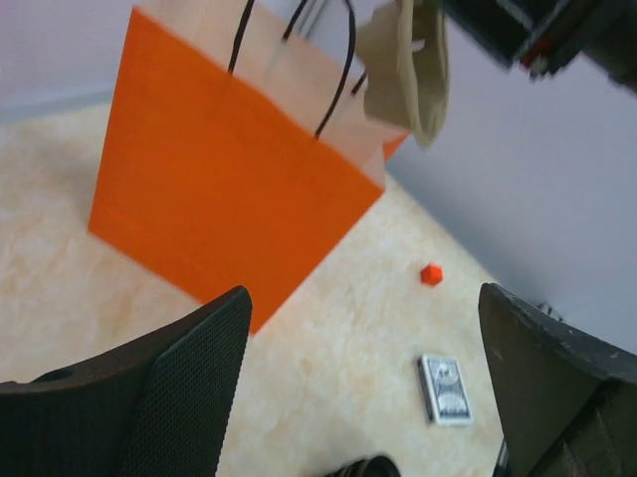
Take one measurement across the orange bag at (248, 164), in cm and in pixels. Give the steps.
Actual span ≈ 20.7 cm
Edge pixels: (117, 81), (348, 228)
Span in pixels = √((348 - 117)² + (228 - 81)²) = 274 px
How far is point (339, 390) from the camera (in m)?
0.508
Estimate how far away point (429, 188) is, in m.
0.882
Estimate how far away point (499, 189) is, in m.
0.815
